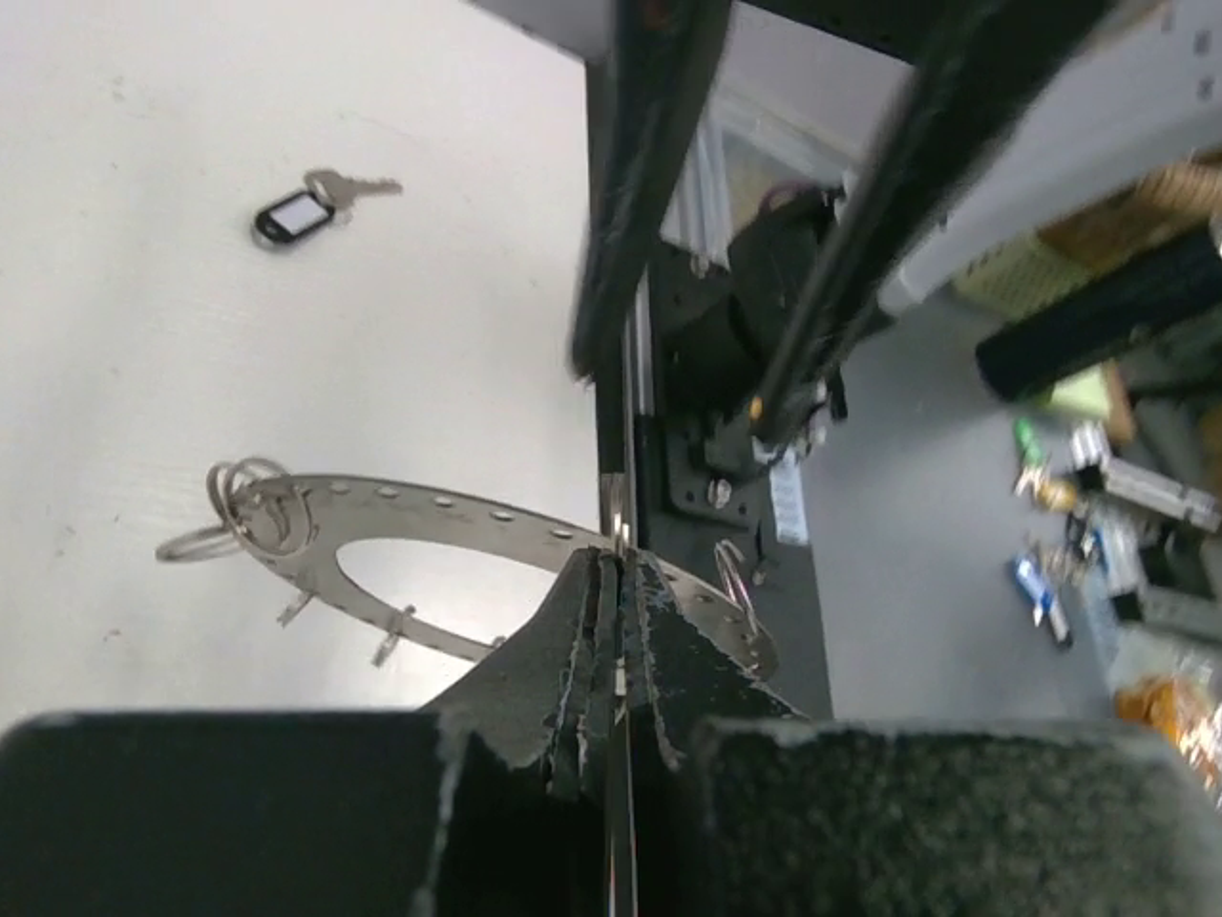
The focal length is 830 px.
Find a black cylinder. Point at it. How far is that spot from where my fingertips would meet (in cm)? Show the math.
Where the fingertips would meet: pixel (621, 568), depth: about 14.9 cm
Black cylinder: pixel (1194, 272), depth: about 62.8 cm
Forward = object depth - fingertip depth = 62.8 - 14.9 = 47.9 cm
Right of the fingertips: about 43.4 cm
Down from the fingertips: about -16.6 cm
Total distance = sqrt(forward^2 + right^2 + down^2) = sqrt(47.9^2 + 43.4^2 + (-16.6)^2) = 66.7 cm
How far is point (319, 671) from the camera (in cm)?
34.0
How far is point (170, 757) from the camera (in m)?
0.03
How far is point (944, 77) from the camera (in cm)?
10.2
